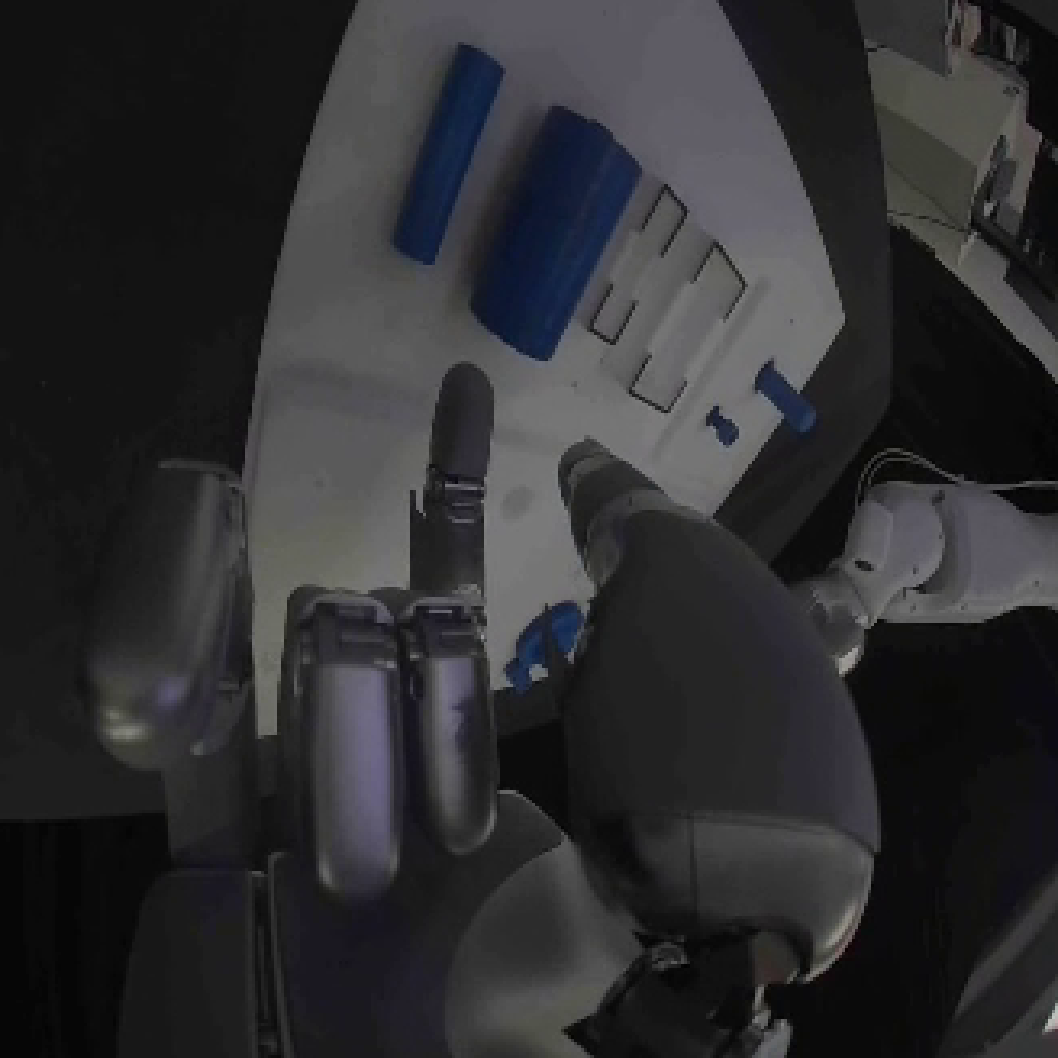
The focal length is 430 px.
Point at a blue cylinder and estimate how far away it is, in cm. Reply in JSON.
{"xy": [578, 179], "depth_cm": 10.6}
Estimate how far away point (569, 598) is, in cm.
33.2
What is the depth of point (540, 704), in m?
0.489
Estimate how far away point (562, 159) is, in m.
0.105
